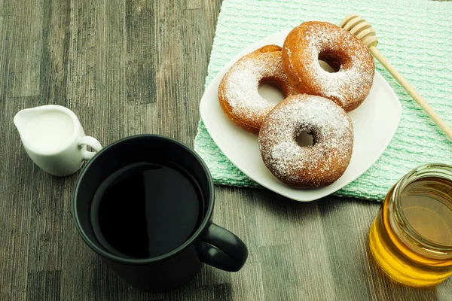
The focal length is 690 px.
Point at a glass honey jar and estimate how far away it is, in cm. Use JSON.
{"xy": [416, 227], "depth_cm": 54.2}
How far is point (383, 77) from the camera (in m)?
0.633
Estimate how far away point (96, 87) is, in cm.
63.4
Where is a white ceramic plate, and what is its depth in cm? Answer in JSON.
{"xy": [246, 144], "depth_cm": 59.9}
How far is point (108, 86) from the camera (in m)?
0.635
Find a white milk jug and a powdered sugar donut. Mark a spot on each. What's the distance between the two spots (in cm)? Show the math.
White milk jug: at (55, 138), depth ≈ 57.0 cm
Powdered sugar donut: at (307, 156), depth ≈ 56.6 cm
Offset across the image ≈ 21.0 cm
Depth offset = 57.0 - 56.6 = 0.4 cm
Distance = √(offset across the image² + depth offset²) = √(21.0² + 0.4²) = 21.0 cm
